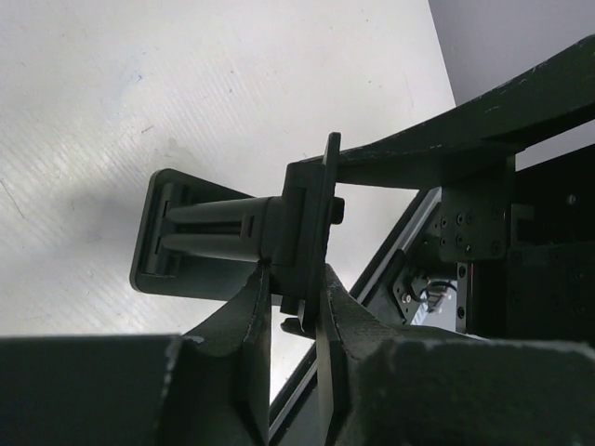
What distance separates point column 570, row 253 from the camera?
12 centimeters.
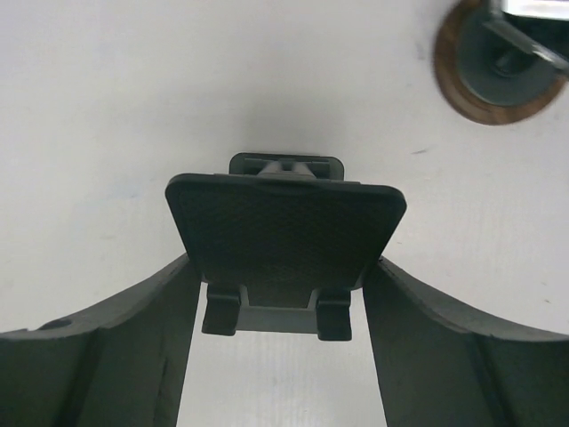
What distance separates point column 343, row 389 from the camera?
26 centimeters.
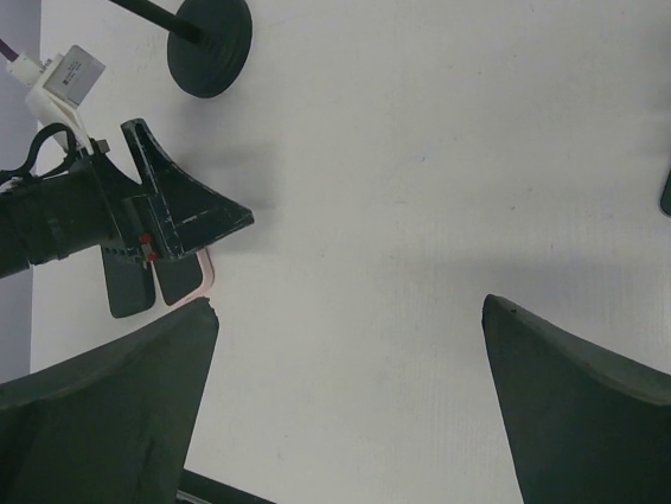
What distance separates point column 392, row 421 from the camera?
36 centimeters.
